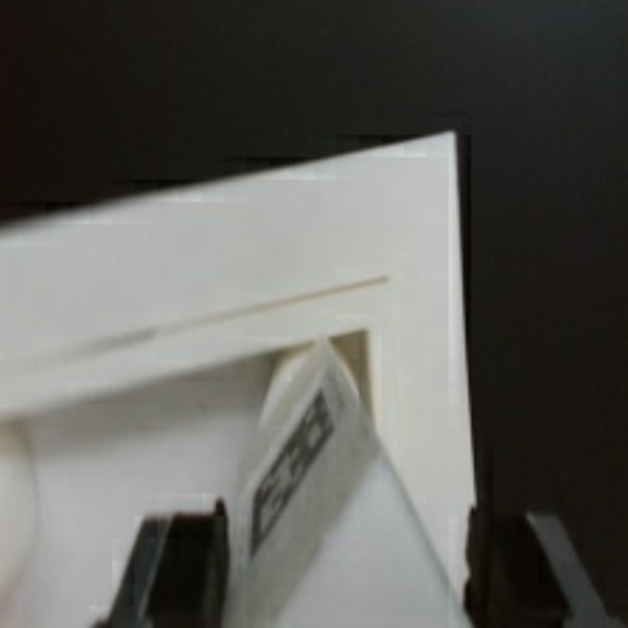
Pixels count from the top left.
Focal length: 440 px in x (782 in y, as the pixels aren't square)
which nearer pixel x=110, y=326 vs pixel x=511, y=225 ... Pixel x=110, y=326
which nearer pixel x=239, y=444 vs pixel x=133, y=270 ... Pixel x=133, y=270
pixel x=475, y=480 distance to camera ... 6.2 inches
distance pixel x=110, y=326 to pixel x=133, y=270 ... 0.4 inches
